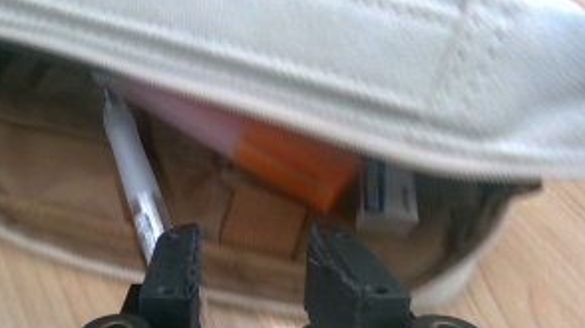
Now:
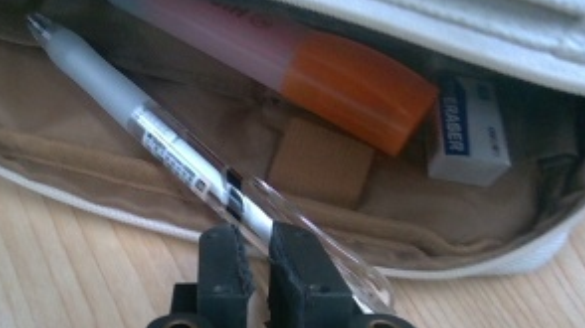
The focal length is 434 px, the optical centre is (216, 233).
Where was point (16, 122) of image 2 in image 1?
[23, 187]
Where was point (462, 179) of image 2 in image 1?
[384, 227]
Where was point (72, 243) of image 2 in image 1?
[69, 288]
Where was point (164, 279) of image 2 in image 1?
hidden
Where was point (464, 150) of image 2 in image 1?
[379, 208]
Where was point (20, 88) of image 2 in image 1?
[26, 158]
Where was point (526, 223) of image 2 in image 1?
[436, 262]
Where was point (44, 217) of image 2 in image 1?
[47, 267]
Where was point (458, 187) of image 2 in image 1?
[381, 234]
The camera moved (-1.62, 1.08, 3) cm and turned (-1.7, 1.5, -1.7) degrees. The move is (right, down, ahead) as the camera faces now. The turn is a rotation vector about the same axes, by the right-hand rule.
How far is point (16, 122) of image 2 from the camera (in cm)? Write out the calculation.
In image 1: (23, 187)
Lens distortion: small
Corrected for the turn = (23, 187) rotated by (1.7, -1.5, 1.7) degrees = (10, 167)
Disparity in y = 167 - 122 = 45 px
Pixels from centre = 167 - 233 = -66 px
Depth = (focal length × move down - pixels from centre × move ahead) / disparity = (434 × 1.08 - (-66) × 3) / 45 = (468.72 - (-198)) / 45 = 666.72 / 45 = 14.8 cm
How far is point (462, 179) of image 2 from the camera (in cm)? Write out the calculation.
In image 1: (384, 227)
Lens distortion: small
Corrected for the turn = (384, 227) rotated by (1.7, -1.5, 1.7) degrees = (371, 219)
Disparity in x = 371 - 462 = -91 px
Pixels from centre = 371 - 216 = 155 px
Depth = (focal length × move right - pixels from centre × move ahead) / disparity = (434 × (-1.62) - 155 × 3) / (-91) = (-703.08 - 465) / (-91) = -1168.08 / (-91) = 12.8 cm
